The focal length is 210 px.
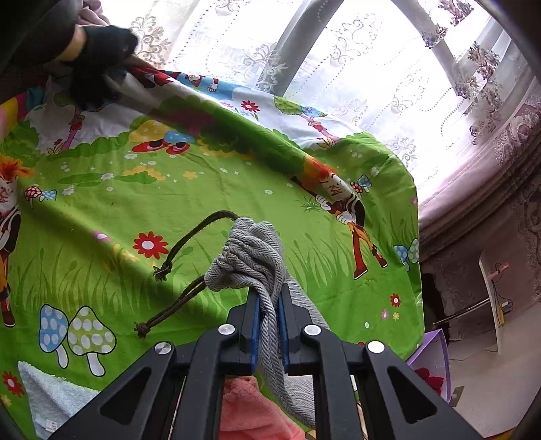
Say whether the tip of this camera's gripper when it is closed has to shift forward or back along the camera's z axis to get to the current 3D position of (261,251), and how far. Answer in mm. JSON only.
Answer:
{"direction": "back", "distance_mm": 21}

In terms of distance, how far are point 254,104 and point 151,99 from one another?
0.227m

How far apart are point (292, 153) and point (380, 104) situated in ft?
1.448

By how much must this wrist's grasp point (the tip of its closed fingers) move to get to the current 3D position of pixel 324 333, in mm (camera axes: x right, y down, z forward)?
(23, 5, -57)

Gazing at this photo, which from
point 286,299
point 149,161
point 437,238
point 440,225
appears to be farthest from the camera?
point 437,238

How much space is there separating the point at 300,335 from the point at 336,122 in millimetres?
547

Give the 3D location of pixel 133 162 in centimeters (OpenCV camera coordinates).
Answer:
(-18.7, -10.0, 23.6)

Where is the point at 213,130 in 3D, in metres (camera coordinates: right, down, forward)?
(-0.092, -0.177, 0.317)

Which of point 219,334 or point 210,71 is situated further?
point 210,71

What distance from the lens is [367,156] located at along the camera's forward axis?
0.390 m

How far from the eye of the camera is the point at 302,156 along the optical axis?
329 millimetres

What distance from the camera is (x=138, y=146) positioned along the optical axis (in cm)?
25.3

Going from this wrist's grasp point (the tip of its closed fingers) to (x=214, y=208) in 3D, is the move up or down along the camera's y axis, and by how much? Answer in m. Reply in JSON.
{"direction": "up", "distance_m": 0.066}

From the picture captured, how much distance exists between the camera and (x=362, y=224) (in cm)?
37.4

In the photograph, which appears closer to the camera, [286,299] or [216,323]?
[286,299]

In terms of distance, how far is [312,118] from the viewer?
1.532 ft

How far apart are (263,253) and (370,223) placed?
342mm

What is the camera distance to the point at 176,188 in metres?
0.246

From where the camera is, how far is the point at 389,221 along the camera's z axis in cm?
37.9

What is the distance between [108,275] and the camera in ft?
0.517

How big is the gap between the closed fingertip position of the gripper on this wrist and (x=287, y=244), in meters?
0.148

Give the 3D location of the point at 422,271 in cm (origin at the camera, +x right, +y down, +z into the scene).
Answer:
(134.1, 32.9, 142.0)

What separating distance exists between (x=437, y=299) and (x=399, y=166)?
171.9 centimetres

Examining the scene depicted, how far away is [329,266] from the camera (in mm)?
287

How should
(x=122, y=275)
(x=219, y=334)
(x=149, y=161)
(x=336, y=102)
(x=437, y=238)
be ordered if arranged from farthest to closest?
(x=437, y=238), (x=336, y=102), (x=149, y=161), (x=122, y=275), (x=219, y=334)

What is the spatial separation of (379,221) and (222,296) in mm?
336

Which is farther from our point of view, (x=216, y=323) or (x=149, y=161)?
(x=149, y=161)
